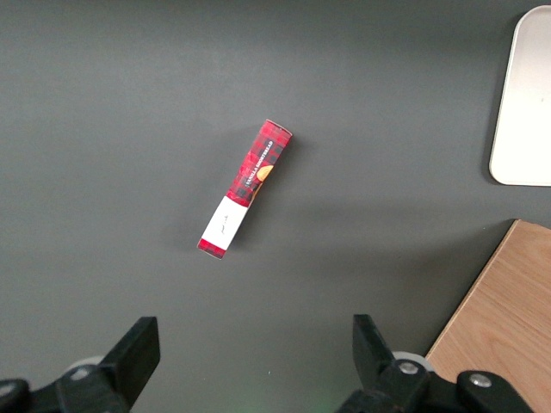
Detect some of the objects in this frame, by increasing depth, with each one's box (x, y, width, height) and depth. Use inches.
- red plaid box: [198, 120, 94, 139], 18.3 in
- wooden board: [427, 220, 124, 192], 20.3 in
- white tray: [490, 6, 61, 180], 21.7 in

